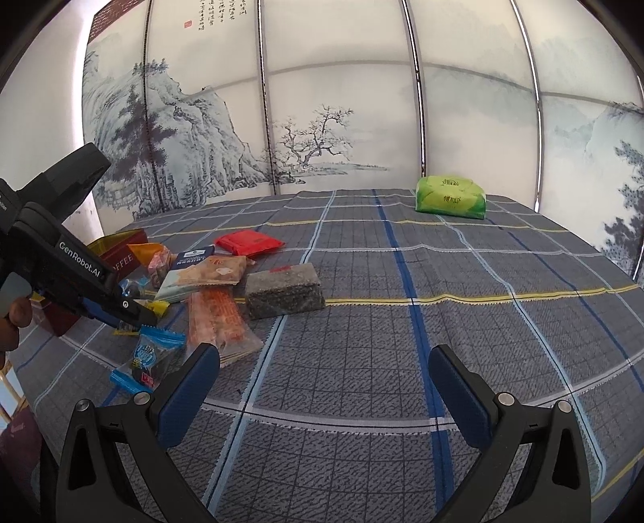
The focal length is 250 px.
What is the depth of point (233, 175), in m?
0.783
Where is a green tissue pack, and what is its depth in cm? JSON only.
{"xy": [439, 195], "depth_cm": 39.0}
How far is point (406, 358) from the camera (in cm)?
14.3
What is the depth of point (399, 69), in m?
0.541
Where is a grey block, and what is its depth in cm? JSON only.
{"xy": [294, 289], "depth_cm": 18.6}
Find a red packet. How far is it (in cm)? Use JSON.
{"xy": [249, 242], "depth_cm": 31.2}
